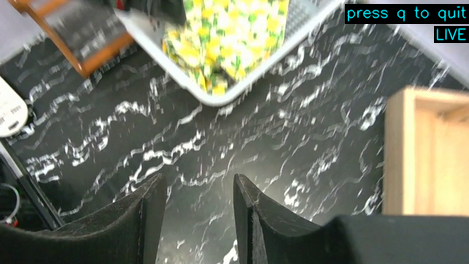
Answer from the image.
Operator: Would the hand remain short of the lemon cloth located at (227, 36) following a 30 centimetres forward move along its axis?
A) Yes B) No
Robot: A
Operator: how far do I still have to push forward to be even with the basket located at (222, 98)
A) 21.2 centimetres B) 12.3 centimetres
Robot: A
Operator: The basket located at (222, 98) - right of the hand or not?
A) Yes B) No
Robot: A
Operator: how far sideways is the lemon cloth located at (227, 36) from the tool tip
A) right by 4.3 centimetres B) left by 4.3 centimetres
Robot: A
